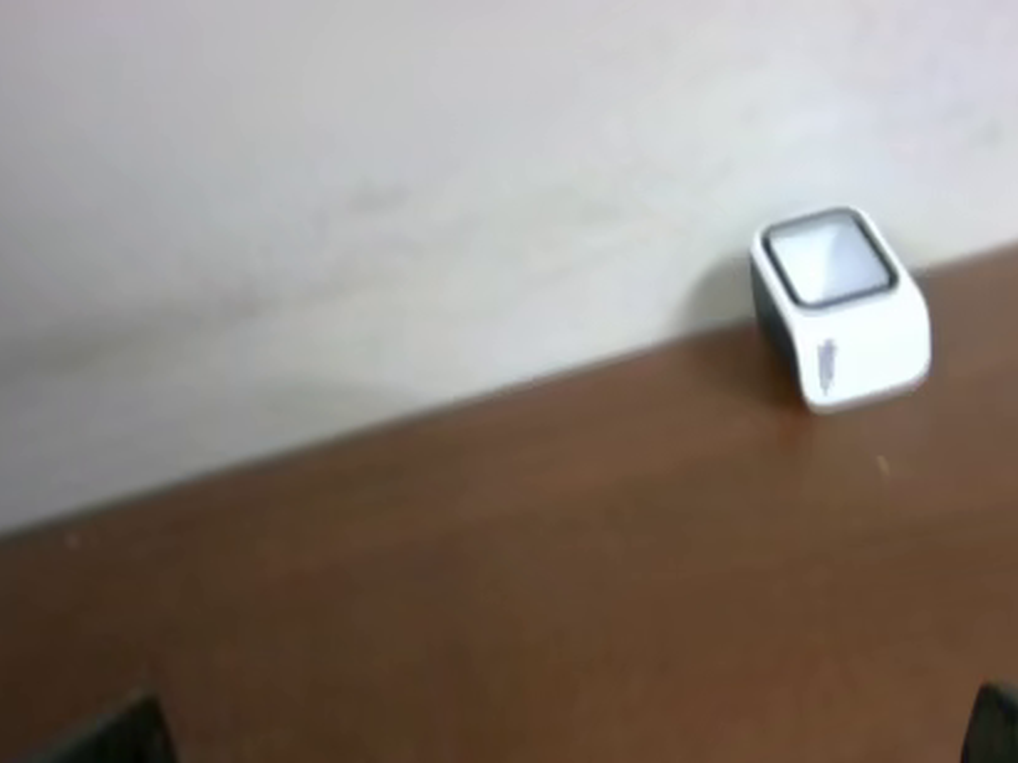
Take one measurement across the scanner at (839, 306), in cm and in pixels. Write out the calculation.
Real span ≈ 13.9 cm
Opposite edges: (809, 214), (871, 399)
Apparent span = √((871 − 809)² + (399 − 214)²) = 195 px
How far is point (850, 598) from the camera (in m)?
0.420
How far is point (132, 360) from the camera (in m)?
0.586
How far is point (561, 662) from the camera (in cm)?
42.8
